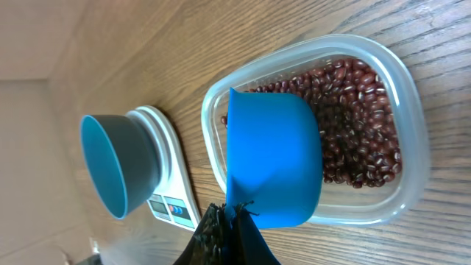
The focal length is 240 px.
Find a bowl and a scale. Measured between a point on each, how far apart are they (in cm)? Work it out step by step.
Bowl: at (116, 144), depth ≈ 31.1 cm
Scale: at (172, 205), depth ≈ 41.1 cm
Gap in the image plane ≈ 12.0 cm
Depth gap = 41.1 - 31.1 = 10.0 cm
Straight-line distance = sqrt(gap in the image plane^2 + depth gap^2) = sqrt(12.0^2 + 10.0^2) = 15.6 cm
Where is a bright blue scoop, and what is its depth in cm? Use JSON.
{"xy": [275, 191], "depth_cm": 10.8}
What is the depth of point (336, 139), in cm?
17.7
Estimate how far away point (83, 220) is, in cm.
101.0
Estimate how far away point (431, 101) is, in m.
0.161
